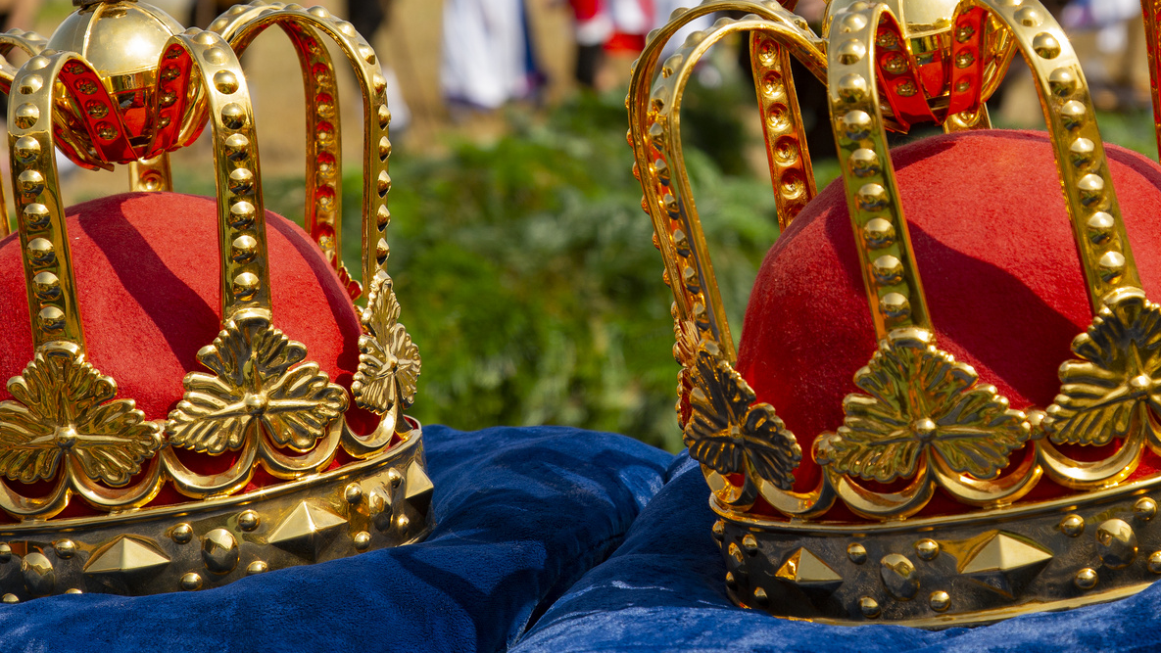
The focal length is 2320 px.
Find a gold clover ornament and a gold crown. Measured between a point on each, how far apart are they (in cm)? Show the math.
Gold clover ornament: at (921, 418), depth ≈ 72.2 cm
Gold crown: at (924, 409), depth ≈ 72.2 cm
Difference across the image ≈ 0.3 cm
Depth difference = 72.2 − 72.2 = 0.0 cm
Total distance = √(difference across the image² + depth difference²) = √(0.3² + 0.0²) = 0.3 cm
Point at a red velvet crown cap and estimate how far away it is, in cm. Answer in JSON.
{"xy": [978, 275], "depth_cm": 73.5}
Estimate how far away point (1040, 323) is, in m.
0.73
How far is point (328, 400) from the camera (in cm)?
80.2
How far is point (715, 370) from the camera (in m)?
0.76
